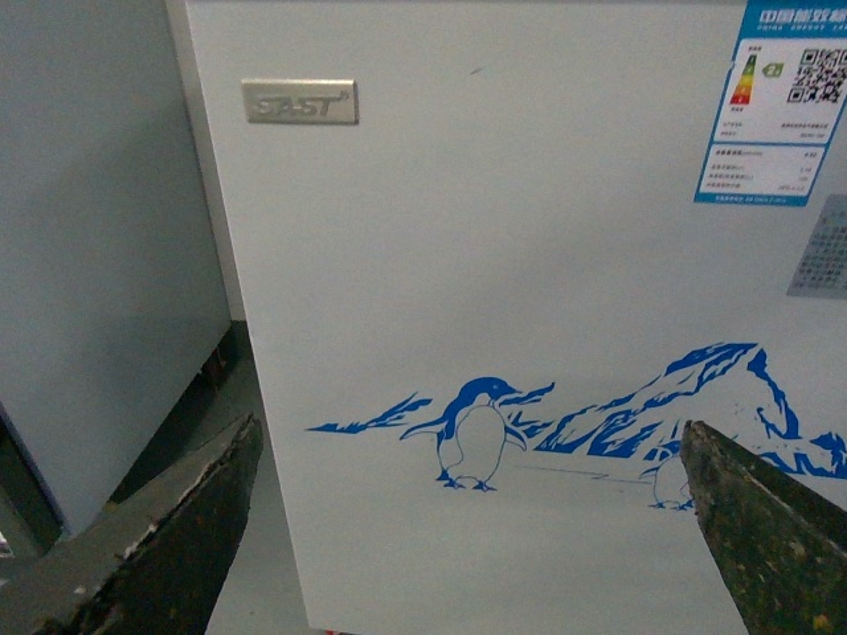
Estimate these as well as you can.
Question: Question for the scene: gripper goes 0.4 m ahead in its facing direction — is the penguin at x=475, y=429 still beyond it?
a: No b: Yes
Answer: a

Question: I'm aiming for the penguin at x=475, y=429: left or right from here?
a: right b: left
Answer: a

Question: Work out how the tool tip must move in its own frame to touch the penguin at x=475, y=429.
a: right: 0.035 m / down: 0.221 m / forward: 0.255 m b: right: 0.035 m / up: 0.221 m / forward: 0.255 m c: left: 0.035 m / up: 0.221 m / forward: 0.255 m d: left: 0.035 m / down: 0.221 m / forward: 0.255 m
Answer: a

